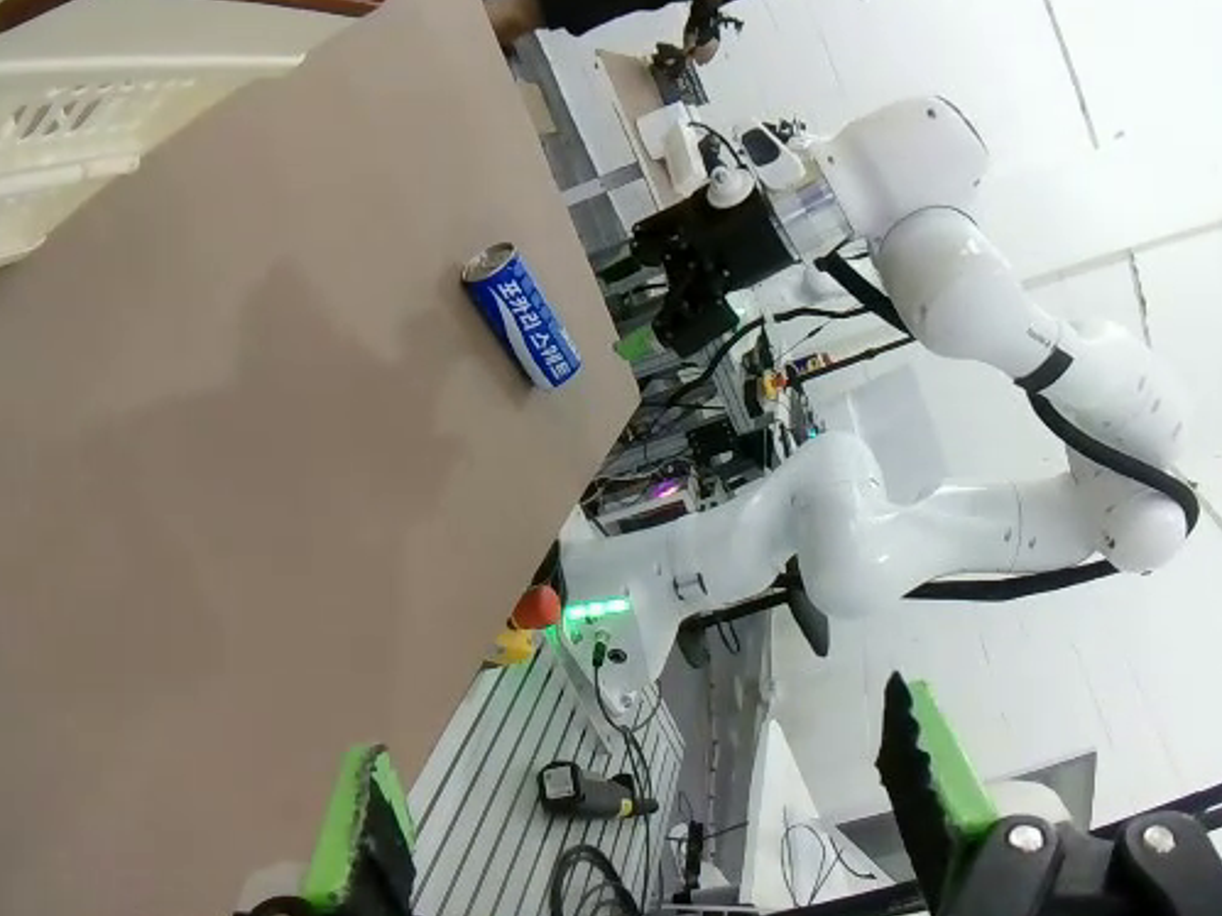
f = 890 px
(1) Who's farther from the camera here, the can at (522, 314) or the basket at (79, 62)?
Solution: The can.
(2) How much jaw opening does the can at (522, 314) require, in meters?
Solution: 0.056 m.
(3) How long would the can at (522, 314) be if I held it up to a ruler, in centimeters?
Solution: 14.2 cm.
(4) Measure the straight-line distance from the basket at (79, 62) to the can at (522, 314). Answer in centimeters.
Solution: 58.6 cm.
